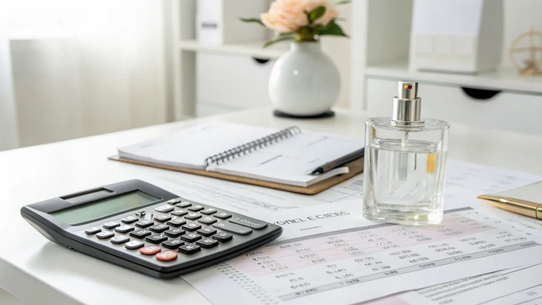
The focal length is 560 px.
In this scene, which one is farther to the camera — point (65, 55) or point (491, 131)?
point (65, 55)

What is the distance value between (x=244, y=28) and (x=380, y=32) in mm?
667

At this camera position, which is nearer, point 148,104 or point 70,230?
point 70,230

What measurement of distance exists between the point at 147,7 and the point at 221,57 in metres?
0.41

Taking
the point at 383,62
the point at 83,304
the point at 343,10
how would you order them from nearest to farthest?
the point at 83,304 → the point at 383,62 → the point at 343,10

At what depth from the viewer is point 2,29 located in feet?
6.07

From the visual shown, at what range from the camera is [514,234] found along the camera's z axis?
0.57 m

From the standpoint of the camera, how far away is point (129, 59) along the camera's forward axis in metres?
2.26

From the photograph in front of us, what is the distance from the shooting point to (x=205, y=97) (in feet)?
7.41

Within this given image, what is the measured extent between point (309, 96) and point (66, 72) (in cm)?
123

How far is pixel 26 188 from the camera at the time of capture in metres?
0.73

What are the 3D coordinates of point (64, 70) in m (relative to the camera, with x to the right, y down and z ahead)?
(-0.75, -0.30, 2.05)

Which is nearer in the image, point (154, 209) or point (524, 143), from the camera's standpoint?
point (154, 209)

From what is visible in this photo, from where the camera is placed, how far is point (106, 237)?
1.68 ft

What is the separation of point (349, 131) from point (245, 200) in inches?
17.7

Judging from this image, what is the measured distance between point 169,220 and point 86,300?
129mm

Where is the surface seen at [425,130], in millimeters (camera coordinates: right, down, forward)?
(163, -23, 594)

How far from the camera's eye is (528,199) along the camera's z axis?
2.08ft

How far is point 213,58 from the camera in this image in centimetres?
219

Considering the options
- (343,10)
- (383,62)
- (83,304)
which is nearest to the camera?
(83,304)

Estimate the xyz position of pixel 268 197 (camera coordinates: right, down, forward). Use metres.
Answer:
(0.00, 0.06, 0.70)

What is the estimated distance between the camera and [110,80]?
2203mm

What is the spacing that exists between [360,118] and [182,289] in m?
0.82
